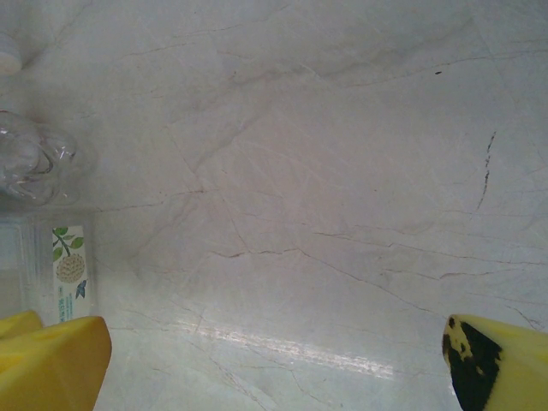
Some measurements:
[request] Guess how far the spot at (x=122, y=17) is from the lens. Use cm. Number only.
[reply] 26.6
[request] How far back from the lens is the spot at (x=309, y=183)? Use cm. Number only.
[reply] 22.7
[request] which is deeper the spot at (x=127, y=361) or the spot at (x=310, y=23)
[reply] spot at (x=127, y=361)
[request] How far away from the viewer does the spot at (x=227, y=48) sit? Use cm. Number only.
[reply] 24.0
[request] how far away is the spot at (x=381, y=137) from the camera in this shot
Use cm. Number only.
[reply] 21.2
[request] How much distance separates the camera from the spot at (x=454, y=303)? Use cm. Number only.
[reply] 20.3
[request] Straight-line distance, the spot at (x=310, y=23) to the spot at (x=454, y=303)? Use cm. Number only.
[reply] 20.1
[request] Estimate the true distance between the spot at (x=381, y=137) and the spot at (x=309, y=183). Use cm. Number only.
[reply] 5.4
